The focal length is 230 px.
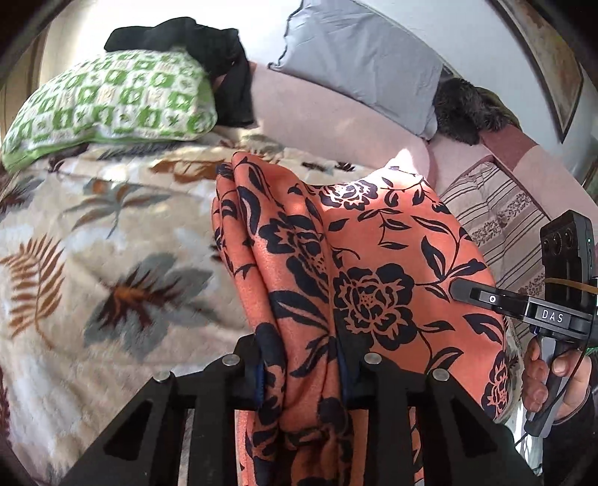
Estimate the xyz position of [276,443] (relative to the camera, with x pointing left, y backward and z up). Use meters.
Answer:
(0.009, -0.074, -0.079)

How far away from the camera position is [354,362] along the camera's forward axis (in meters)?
0.081

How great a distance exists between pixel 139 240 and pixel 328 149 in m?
0.495

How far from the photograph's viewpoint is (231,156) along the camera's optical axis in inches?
16.42

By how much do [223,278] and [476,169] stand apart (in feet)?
3.055

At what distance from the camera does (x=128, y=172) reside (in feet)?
0.884

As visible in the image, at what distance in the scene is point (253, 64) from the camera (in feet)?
1.564

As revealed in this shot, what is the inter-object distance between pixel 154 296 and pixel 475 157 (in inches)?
41.53

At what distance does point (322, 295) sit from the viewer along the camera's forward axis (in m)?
0.103

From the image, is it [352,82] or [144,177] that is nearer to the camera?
[144,177]

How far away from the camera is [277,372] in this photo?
0.259ft

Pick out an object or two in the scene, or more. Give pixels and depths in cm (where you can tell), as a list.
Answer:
- grey pillow (359,64): 49.0 cm
- black garment (209,56)
- striped cushion (505,224)
- leaf-patterned blanket (112,262): 19.8 cm
- green-and-white pillow (112,101)

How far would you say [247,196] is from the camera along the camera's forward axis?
0.111 m

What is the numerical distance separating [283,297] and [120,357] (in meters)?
0.178

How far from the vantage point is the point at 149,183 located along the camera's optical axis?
0.936 feet

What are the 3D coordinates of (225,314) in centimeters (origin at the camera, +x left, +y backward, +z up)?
(7.6, -22.5, -5.9)

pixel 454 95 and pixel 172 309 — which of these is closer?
pixel 172 309

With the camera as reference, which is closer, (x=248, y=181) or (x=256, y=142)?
(x=248, y=181)
